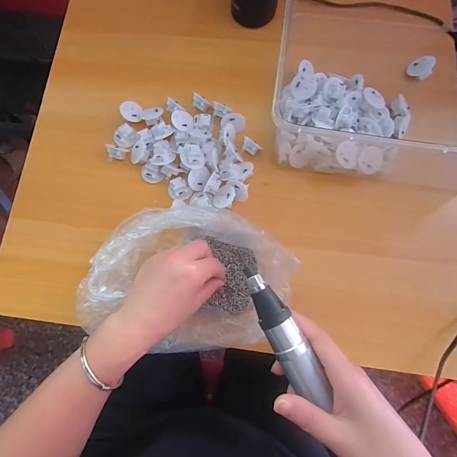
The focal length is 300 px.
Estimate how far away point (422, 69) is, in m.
0.427
